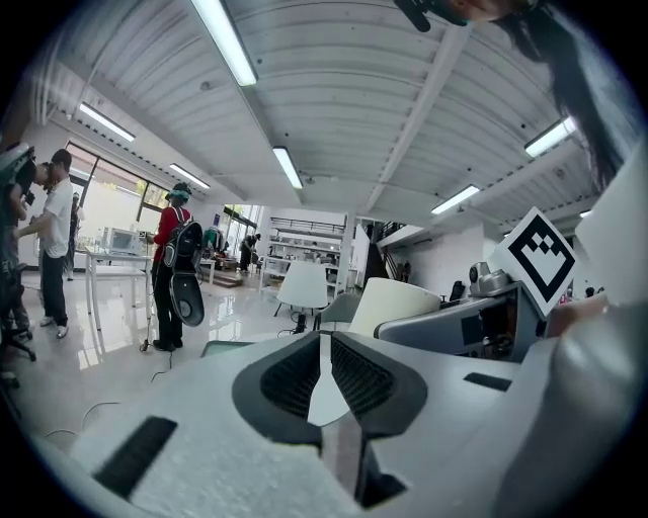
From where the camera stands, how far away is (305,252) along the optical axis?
3.95m

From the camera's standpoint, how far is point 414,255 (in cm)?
618.5

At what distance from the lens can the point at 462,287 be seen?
3.55 meters

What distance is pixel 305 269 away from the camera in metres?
0.59

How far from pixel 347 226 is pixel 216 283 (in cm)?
406.0

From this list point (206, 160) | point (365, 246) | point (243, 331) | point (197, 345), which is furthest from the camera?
point (365, 246)

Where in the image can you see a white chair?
(400, 300)

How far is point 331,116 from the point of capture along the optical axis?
5.102 feet

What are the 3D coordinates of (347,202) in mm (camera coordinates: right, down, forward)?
(673, -1568, 4188)

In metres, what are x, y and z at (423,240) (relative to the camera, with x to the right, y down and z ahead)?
(4.010, -0.706, 5.520)

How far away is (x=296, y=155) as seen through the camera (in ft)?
8.01

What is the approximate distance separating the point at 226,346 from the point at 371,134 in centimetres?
261.9

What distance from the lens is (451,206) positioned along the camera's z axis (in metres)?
2.43

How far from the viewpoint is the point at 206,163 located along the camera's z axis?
2586 mm

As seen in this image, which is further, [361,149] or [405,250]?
[405,250]

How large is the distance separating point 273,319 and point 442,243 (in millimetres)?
5738

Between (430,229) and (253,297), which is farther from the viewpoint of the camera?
(430,229)

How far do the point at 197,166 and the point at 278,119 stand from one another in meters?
2.20
